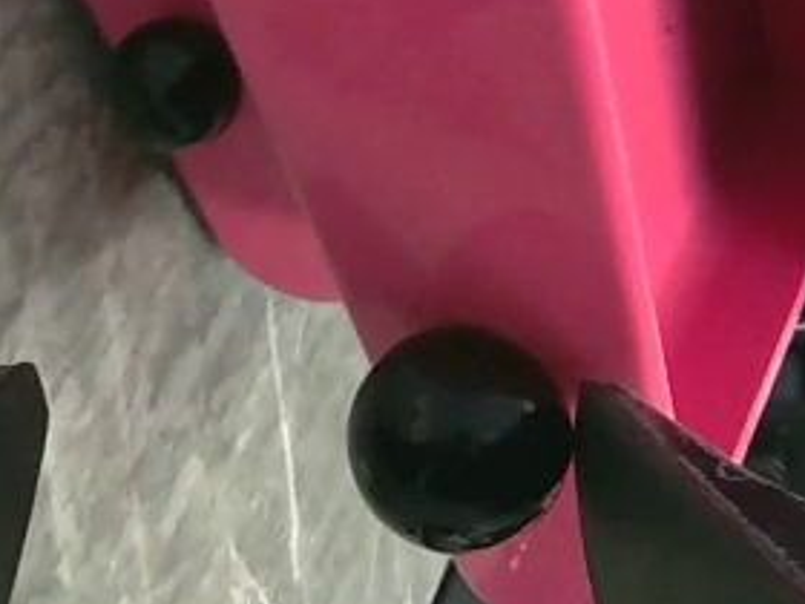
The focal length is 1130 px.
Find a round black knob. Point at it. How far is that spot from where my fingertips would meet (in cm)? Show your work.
Where the fingertips would meet: pixel (307, 403), depth ≈ 14.9 cm
Round black knob: pixel (461, 432), depth ≈ 14.6 cm
Ahead = object depth - fingertip depth = 14.6 - 14.9 = -0.3 cm
Right of the fingertips ≈ 2.0 cm
Down from the fingertips ≈ 0.3 cm
Straight-line distance = √(ahead² + right² + down²) = √((-0.3)² + 2.0² + 0.3²) = 2.0 cm
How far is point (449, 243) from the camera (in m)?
0.145
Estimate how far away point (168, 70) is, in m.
0.244
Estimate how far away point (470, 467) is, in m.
0.146
